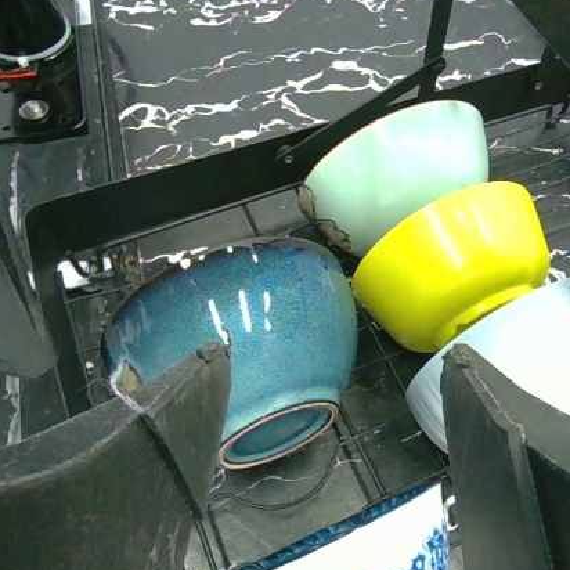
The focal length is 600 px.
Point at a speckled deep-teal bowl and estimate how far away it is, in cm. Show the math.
Location: (253, 292)
Opposite edges: (158, 276), (339, 402)
Size in the image = sqrt((339 - 158)^2 + (402 - 276)^2) = 221 px
True size ≈ 9.7 cm
Depth = focal length * true size / size in the image = 600 * 9.7 / 221 = 26.3 cm
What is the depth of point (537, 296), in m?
0.257
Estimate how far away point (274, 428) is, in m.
0.267
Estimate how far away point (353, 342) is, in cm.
28.6
